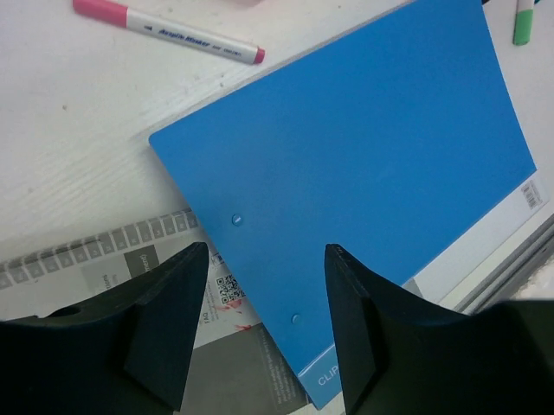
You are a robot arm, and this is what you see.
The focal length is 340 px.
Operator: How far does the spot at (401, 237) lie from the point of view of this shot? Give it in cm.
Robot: 27.9 centimetres
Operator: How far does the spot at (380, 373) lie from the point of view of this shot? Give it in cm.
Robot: 7.1 centimetres
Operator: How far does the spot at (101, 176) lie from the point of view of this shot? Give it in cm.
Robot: 22.1 centimetres
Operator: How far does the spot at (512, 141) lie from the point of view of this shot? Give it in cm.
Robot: 32.1 centimetres
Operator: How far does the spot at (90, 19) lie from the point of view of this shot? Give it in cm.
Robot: 21.1 centimetres
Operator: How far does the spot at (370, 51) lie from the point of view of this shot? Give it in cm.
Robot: 25.9 centimetres
